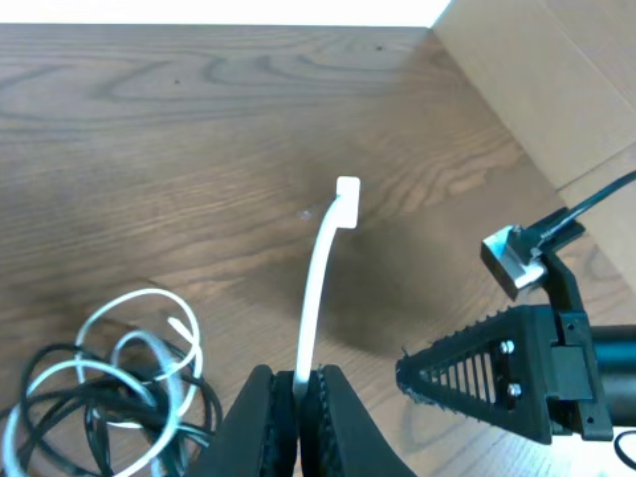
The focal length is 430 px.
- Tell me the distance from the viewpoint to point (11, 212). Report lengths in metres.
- The depth is 0.342 meters.
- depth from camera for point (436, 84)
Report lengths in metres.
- 0.795 meters.
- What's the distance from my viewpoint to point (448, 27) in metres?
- 0.873 meters from the camera.
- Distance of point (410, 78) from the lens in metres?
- The camera is 0.759 meters from point (410, 78).
